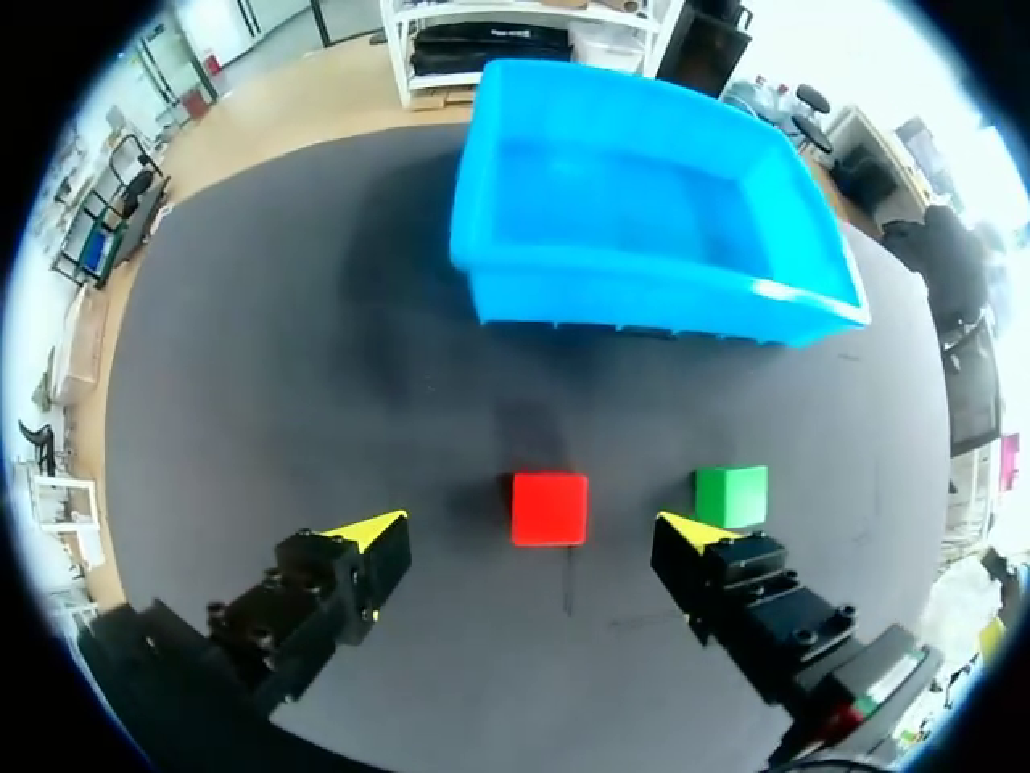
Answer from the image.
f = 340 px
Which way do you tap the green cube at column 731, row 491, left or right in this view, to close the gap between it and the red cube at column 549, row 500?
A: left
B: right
A

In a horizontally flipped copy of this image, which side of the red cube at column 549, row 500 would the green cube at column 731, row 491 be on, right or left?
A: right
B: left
B

